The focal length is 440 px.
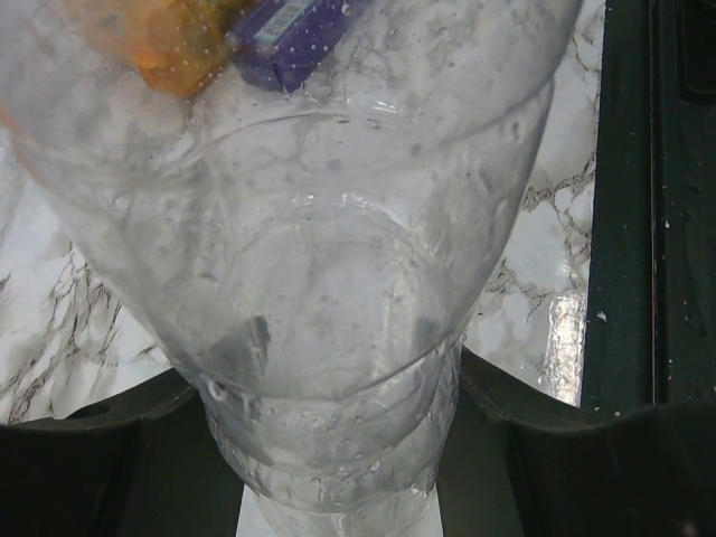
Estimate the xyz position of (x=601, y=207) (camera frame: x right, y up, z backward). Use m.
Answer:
(0.144, 0.040, -0.260)

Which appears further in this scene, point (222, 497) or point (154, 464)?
point (222, 497)

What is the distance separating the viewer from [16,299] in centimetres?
29.7

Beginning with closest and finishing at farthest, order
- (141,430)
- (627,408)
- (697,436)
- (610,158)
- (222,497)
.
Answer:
1. (697,436)
2. (141,430)
3. (222,497)
4. (627,408)
5. (610,158)

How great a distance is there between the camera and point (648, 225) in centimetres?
25.2

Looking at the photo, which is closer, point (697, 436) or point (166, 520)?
point (697, 436)

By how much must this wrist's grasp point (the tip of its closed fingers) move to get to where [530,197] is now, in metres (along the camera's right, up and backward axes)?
(0.111, 0.066, -0.119)

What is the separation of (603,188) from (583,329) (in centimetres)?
9.5

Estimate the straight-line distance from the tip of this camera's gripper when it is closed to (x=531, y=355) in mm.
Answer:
125

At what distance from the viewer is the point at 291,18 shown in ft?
1.059

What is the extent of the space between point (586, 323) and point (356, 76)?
24.5 centimetres

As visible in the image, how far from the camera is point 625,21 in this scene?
0.326m

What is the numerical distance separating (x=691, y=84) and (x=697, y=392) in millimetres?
204

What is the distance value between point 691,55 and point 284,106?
0.287 meters

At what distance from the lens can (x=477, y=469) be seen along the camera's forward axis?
0.076 meters

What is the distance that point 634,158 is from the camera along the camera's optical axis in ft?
0.896

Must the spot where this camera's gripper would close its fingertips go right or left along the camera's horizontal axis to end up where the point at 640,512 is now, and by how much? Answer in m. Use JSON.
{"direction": "right", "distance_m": 0.031}

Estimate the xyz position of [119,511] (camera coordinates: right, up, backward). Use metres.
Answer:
(-0.035, -0.035, -0.063)

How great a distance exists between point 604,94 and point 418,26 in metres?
0.154

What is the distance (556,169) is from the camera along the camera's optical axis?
0.274 meters

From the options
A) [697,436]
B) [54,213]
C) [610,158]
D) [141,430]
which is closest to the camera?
[697,436]

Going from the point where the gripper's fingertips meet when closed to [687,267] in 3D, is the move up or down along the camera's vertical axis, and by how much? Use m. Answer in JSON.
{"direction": "up", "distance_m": 0.022}

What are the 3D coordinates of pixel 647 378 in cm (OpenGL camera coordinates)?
(14.4, -5.3, -21.7)

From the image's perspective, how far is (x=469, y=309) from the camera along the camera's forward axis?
24.4 centimetres

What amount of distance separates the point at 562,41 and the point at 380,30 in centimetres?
14.2

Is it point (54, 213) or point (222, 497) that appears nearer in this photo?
point (222, 497)

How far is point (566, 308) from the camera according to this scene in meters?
0.235
